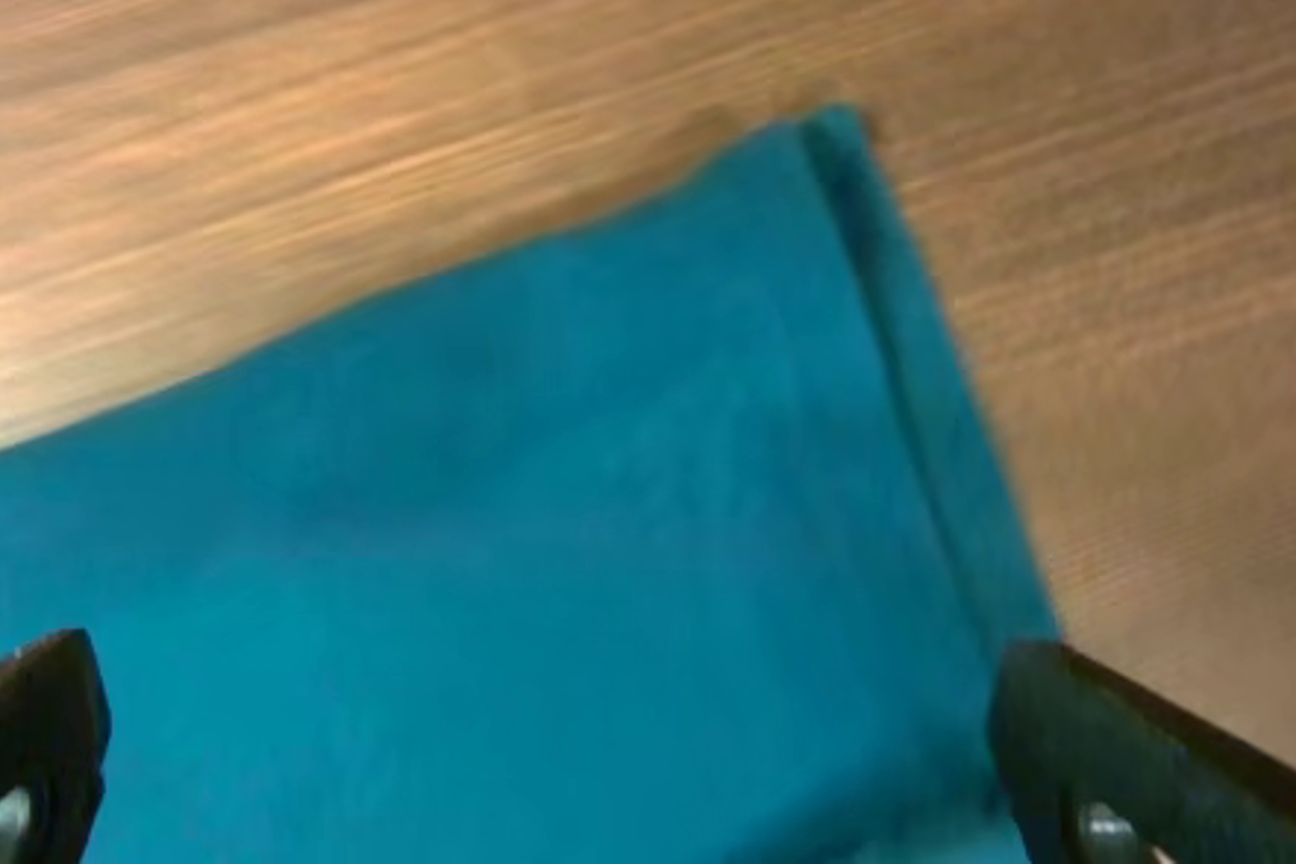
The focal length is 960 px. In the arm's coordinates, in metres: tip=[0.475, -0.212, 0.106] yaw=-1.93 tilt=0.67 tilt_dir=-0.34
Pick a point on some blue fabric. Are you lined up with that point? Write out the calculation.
Blue fabric: pixel (542, 574)
Spot straight below the gripper: (580, 617)
Gap right in the picture ≈ -0.009 m
Gap up in the picture ≈ 0.009 m
Picture right, in the arm's axes = (cos(yaw), sin(yaw)) = (cos(-1.93), sin(-1.93)) = (-0.352, -0.936)
Picture up, in the arm's axes = (-sin(yaw), cos(yaw)) = (0.936, -0.352)
Move = gap right × picture right + gap up × picture up = -0.009 × (-0.352, -0.936) + 0.009 × (0.936, -0.352) = (0.012, 0.005) m
New position = tip + move = (0.475, -0.212) + (0.012, 0.005) = (0.487, -0.207) m
Length of the move = √(0.012² + 0.005²) = 0.013 m
Lined up (within 0.02 m)? 0.013 < 0.02, so yes
